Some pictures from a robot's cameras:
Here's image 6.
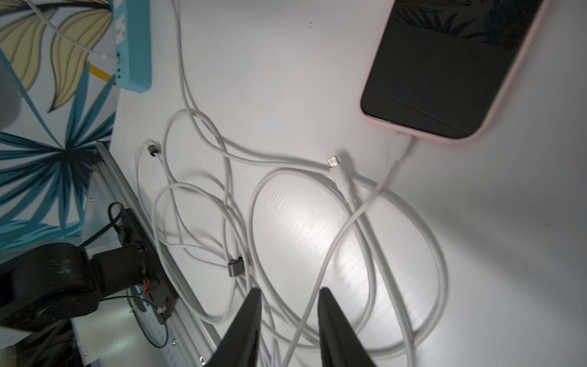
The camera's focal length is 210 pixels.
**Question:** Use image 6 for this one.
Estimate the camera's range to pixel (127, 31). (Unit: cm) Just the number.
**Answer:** 30.4

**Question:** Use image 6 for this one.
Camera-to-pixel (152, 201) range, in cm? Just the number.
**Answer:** 34.6

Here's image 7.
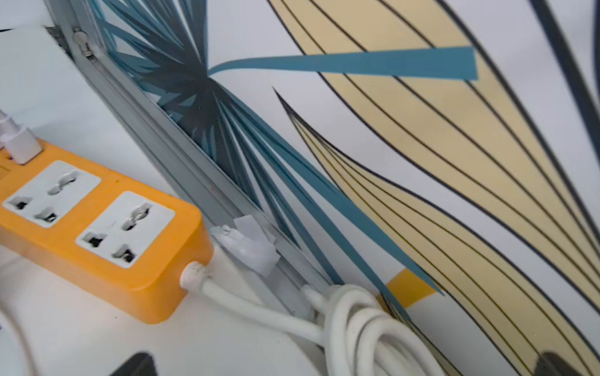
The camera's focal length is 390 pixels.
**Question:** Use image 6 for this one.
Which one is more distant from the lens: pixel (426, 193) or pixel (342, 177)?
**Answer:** pixel (342, 177)

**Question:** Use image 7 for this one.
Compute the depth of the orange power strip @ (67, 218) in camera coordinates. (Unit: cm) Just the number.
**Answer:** 21.5

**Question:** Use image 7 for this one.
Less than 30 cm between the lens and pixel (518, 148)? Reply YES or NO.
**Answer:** YES

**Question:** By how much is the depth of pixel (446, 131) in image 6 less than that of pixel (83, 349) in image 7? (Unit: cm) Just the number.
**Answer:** 8.5

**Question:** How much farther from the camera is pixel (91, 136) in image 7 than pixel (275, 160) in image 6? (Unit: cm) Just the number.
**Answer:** 11.2

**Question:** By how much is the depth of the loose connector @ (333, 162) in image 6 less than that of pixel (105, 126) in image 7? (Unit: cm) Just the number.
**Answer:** 15.7

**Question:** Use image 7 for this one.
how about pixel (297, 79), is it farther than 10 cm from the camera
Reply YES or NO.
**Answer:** YES

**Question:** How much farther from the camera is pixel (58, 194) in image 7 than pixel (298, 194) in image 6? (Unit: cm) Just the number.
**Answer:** 3.4

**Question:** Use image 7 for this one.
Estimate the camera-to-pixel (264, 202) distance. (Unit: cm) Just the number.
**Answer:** 30.5

